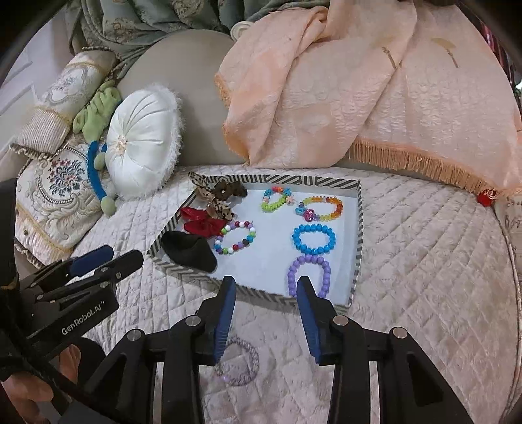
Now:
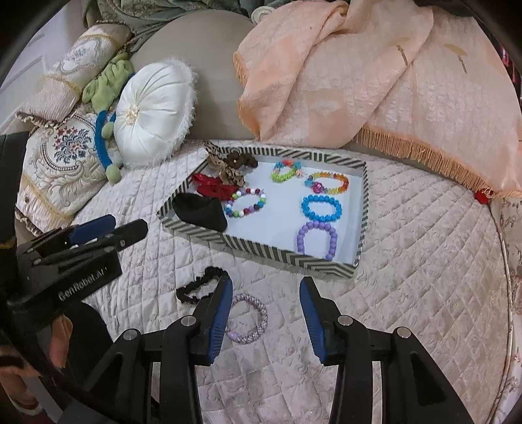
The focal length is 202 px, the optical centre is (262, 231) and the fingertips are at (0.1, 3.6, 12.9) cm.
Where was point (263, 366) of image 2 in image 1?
[256, 406]
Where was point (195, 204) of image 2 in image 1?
[183, 243]
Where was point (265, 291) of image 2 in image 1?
[256, 334]
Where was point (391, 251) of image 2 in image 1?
[390, 279]
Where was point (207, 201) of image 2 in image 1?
[194, 241]
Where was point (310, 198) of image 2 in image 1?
[301, 228]
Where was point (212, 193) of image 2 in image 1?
[200, 230]
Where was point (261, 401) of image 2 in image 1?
out of view
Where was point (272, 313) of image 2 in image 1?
[264, 357]
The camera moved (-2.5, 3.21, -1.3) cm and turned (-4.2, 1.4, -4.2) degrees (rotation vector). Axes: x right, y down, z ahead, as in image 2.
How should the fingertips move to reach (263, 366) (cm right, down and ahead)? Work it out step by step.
Same point in image 1: (256, 406)
Lens distortion: too large to triangulate
Depth ≈ 18.1 cm
Right of the camera ≈ 0.1 cm
Down from the camera ≈ 14.5 cm
Offset = (right, down, depth) - fingertips = (0.1, 14.5, 18.1) - (0.1, 3.6, 12.9) = (0.0, 10.9, 5.2) cm
If I closed now, would that point be between the fingertips? no
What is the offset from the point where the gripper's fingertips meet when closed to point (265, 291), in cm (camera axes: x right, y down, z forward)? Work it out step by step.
Same point in image 1: (256, 334)
Lens distortion: too large to triangulate
Depth ≈ 24.4 cm
Right of the camera ≈ 0.4 cm
Down from the camera ≈ 7.5 cm
Offset = (right, down, depth) - fingertips = (0.4, 7.5, 24.4) - (0.1, 3.6, 12.9) = (0.3, 3.9, 11.5) cm
If I closed now, would that point be between the fingertips? no
